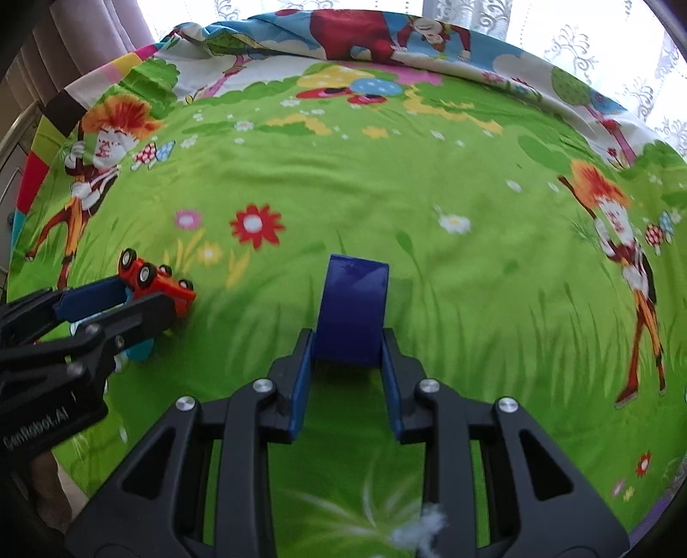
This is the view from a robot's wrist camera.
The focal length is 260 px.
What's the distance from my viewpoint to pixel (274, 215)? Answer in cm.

16.3 cm

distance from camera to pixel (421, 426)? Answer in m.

0.066 m

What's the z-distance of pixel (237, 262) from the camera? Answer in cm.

14.9 cm

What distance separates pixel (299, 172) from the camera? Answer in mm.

178 mm

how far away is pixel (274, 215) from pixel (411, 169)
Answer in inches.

4.0 in

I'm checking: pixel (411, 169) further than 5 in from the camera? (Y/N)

Y

